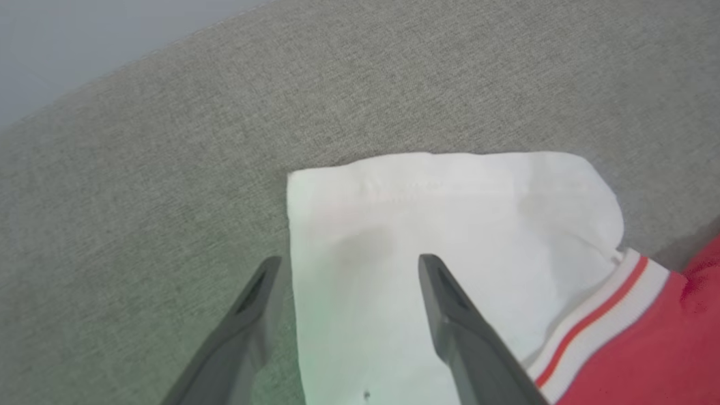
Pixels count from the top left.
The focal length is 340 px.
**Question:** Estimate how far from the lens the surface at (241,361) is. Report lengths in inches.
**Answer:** About 2.8 inches.

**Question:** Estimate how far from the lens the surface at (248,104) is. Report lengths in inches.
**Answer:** About 6.1 inches.

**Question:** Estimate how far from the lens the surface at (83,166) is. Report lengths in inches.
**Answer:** About 5.9 inches.

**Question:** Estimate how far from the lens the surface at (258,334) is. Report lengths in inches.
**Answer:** About 3.1 inches.

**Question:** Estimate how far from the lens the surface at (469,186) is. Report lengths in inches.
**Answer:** About 5.6 inches.

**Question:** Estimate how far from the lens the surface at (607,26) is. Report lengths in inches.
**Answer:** About 6.7 inches.

